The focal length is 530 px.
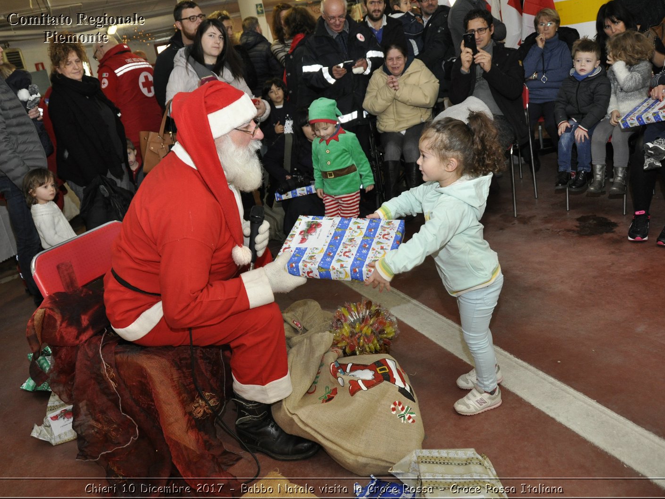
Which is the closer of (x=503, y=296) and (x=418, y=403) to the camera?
(x=418, y=403)

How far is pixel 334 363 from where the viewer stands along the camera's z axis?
265 cm

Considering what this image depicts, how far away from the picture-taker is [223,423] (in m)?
2.45

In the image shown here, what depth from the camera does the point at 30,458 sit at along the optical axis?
2.71m

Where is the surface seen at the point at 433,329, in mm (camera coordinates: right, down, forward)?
(618, 491, 3266)

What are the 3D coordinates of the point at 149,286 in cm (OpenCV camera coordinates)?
(-78, 16, 223)

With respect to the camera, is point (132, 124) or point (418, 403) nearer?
point (418, 403)

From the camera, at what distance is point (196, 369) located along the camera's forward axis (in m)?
2.35

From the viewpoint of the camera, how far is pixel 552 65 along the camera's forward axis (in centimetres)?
512

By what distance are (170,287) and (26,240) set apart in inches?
119

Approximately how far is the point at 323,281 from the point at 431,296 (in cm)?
93

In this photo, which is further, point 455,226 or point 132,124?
point 132,124

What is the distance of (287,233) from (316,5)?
637 inches

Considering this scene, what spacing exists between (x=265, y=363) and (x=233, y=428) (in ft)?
2.03

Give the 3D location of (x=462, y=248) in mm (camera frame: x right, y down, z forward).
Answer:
(573, -6, 2354)

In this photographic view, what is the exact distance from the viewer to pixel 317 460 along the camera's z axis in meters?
2.39

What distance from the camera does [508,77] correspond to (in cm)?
448

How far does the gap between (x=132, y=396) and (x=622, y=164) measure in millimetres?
4084

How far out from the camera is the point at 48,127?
490cm

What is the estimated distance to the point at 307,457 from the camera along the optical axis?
240 centimetres

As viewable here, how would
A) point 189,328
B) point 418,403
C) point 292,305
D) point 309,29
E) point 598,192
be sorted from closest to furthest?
point 189,328, point 418,403, point 292,305, point 598,192, point 309,29

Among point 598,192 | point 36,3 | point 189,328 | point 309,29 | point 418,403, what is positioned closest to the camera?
point 189,328

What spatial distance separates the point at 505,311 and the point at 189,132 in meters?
2.17
